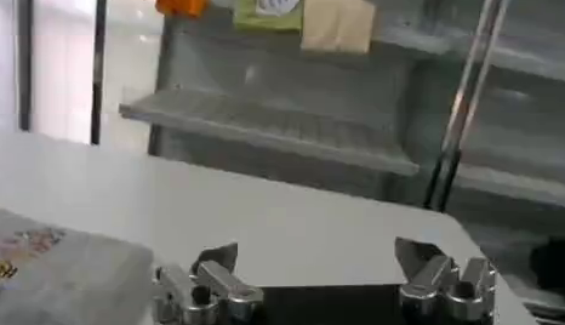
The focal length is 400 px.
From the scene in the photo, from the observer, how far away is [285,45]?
1.481 m

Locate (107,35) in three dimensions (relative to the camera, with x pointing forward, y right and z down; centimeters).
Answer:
(107.1, -45.2, -32.7)

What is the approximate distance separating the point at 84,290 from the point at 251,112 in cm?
111.6

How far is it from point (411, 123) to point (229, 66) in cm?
69.9

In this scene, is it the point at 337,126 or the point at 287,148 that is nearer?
the point at 287,148

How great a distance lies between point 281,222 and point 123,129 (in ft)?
3.200

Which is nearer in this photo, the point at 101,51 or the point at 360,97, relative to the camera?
the point at 101,51

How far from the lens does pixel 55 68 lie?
1.825 m

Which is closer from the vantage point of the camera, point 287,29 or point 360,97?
point 287,29

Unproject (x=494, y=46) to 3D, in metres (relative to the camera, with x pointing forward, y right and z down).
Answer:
(0.968, 0.530, -0.290)

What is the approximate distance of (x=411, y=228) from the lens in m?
0.587

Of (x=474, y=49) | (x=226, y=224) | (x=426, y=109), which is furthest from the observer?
(x=426, y=109)

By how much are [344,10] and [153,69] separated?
79.7 centimetres

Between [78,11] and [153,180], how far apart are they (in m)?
1.492

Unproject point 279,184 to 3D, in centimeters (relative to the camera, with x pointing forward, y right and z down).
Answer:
(66.2, -0.4, 3.7)

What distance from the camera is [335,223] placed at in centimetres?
55.5

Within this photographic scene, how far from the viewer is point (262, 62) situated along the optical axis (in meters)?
1.507

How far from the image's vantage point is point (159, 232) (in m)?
0.453

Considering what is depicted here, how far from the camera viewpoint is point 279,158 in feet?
5.137

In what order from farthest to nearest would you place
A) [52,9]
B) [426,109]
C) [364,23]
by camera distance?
[52,9] → [426,109] → [364,23]

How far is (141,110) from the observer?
1194 mm

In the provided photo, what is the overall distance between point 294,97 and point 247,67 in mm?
205

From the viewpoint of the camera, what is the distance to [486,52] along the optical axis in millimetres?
973
